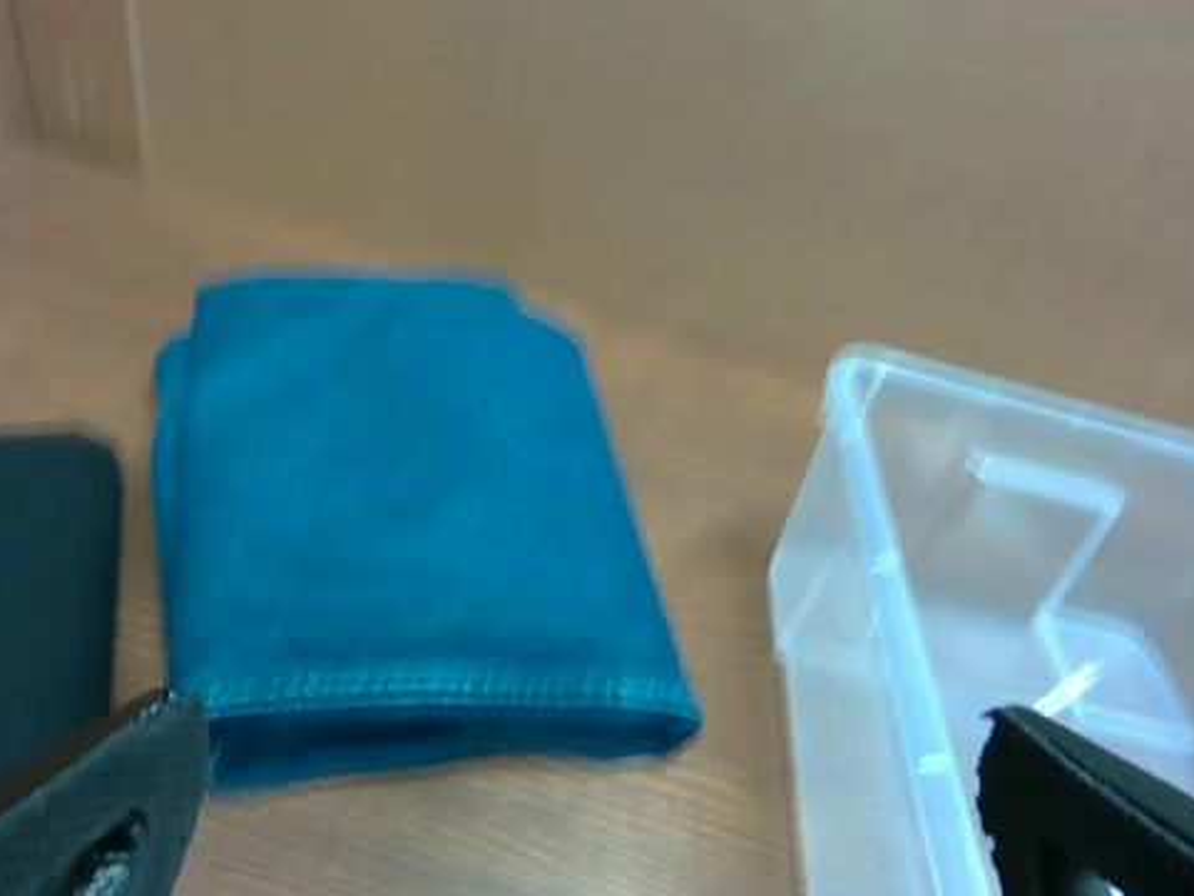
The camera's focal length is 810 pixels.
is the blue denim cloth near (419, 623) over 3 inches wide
yes
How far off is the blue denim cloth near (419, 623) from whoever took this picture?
Approximately 12.5 inches.
